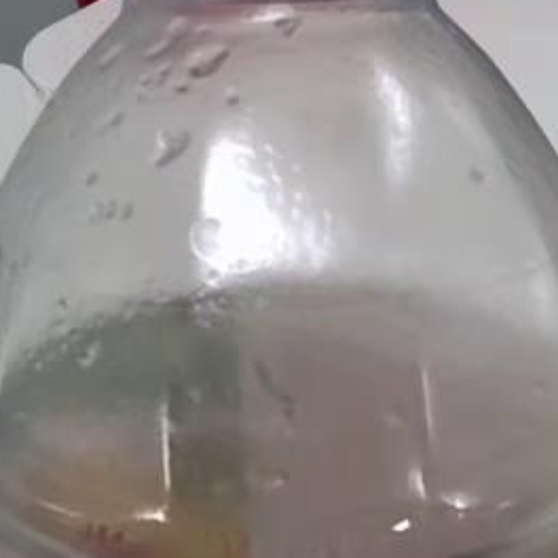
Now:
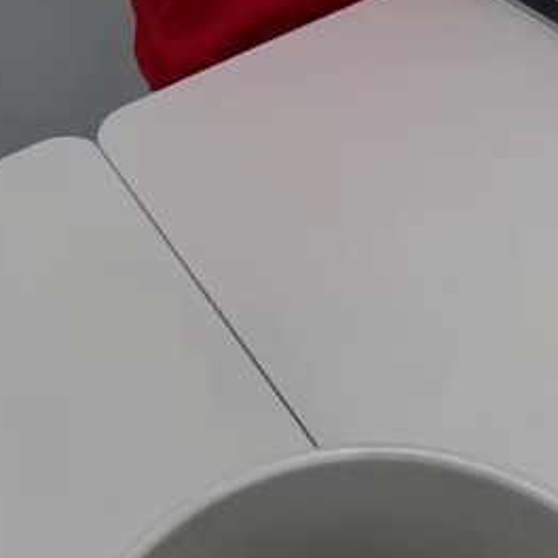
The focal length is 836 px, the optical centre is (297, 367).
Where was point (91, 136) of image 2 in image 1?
[15, 61]
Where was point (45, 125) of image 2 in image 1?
out of view
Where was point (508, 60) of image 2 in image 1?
out of view
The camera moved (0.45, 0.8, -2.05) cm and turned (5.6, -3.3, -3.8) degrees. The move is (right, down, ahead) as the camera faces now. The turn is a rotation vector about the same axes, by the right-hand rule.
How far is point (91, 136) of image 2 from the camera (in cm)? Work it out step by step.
Match in image 1: (15, 61)
Lens distortion: small
Corrected for the turn = (15, 61) rotated by (-5.6, 3.3, 3.8) degrees = (93, 139)
Parallax in y = 139 - 136 = 3 px, too small to triangulate
Depth by eye ~ 158.8 cm
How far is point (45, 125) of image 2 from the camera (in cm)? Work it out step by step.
Match in image 1: out of view, so can't triangulate
Depth by eye ~ 151.8 cm
